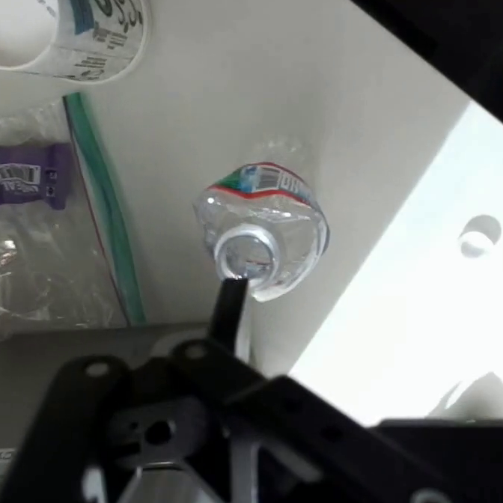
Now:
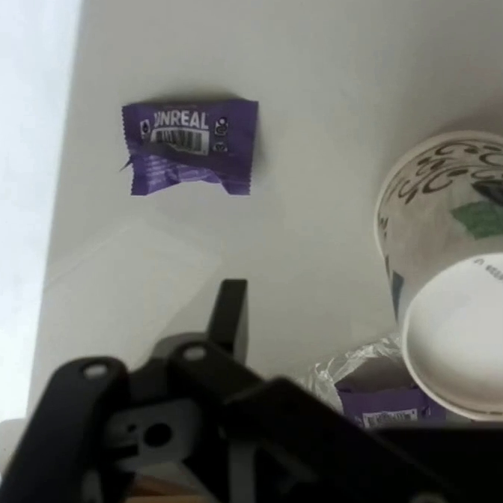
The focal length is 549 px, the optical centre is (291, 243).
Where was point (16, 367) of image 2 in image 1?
out of view
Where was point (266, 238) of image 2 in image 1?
out of view
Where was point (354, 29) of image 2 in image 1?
out of view
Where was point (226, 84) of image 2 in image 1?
out of view
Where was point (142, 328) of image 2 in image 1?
out of view
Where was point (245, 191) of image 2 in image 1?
out of view
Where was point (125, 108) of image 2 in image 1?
out of view
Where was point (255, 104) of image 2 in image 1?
out of view
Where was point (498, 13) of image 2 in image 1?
out of view
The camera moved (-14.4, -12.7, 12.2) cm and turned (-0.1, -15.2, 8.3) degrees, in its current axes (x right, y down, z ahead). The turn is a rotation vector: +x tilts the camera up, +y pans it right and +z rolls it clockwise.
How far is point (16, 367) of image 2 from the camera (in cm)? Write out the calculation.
Match in image 1: out of view, so can't triangulate
Depth by eye ~ 37.9 cm
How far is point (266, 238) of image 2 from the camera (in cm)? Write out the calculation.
Match in image 1: out of view, so can't triangulate
Depth by eye ~ 30.7 cm
